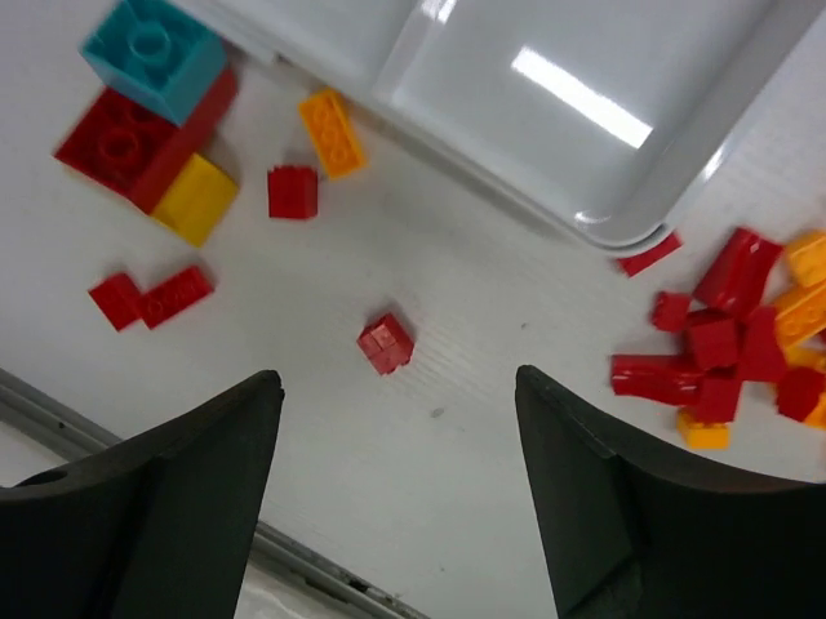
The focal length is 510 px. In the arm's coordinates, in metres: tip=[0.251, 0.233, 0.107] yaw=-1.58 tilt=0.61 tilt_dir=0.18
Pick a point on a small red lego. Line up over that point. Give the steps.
Small red lego: at (385, 342)
Going straight down, the gripper lands at: (427, 307)
Error right in the picture ≈ -0.017 m
Error up in the picture ≈ -0.013 m
Picture right, in the arm's axes = (cos(yaw), sin(yaw)) = (cos(-1.58), sin(-1.58)) = (-0.009, -1.000)
Picture up, in the arm's axes = (-sin(yaw), cos(yaw)) = (1.000, -0.009)
Move = error right × picture right + error up × picture up = -0.017 × (-0.009, -1.000) + (-0.013) × (1.000, -0.009) = (-0.013, 0.017) m
Goal = tip + move = (0.251, 0.233) + (-0.013, 0.017) = (0.238, 0.250) m
Length of the move = √((-0.013)² + 0.017²) = 0.021 m
Already lined up (within 0.02 m)? 0.021 ≥ 0.02, so no
